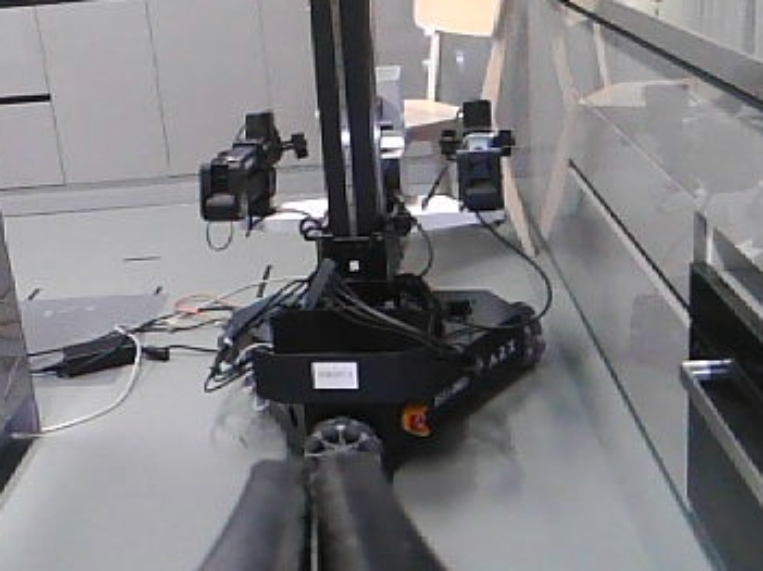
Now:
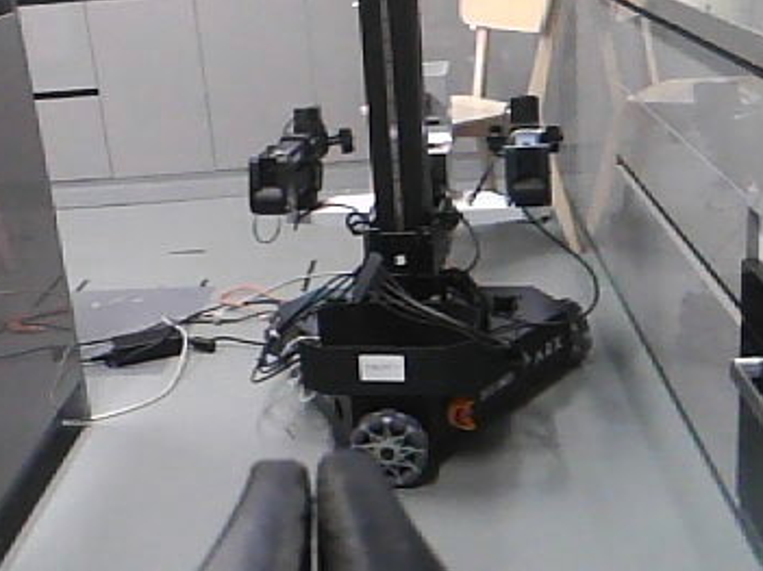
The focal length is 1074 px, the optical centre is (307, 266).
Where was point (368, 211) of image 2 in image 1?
[321, 217]
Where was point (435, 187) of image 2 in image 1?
[389, 192]
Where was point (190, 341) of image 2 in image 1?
[143, 350]
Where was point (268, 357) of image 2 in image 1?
[222, 365]
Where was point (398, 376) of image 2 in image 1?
[352, 383]
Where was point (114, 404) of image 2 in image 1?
[64, 416]
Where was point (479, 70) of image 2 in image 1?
[432, 74]
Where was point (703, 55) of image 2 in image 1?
[651, 59]
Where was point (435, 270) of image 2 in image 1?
[389, 275]
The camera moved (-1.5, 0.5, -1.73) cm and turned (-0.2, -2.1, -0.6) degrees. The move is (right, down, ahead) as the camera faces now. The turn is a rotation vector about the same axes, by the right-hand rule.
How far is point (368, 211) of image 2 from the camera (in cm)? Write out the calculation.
Match in image 1: (321, 217)
Lens distortion: small
Corrected for the turn = (321, 217) rotated by (0.2, 2.1, 0.6) degrees = (361, 214)
Disparity in x = 361 - 368 = -7 px, too small to triangulate
Depth ≈ 228.1 cm
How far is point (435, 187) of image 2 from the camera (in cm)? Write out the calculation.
Match in image 1: (389, 192)
Lens distortion: small
Corrected for the turn = (389, 192) rotated by (0.2, 2.1, 0.6) degrees = (430, 189)
Disparity in x = 430 - 435 = -5 px, too small to triangulate
Depth ≈ 228.6 cm
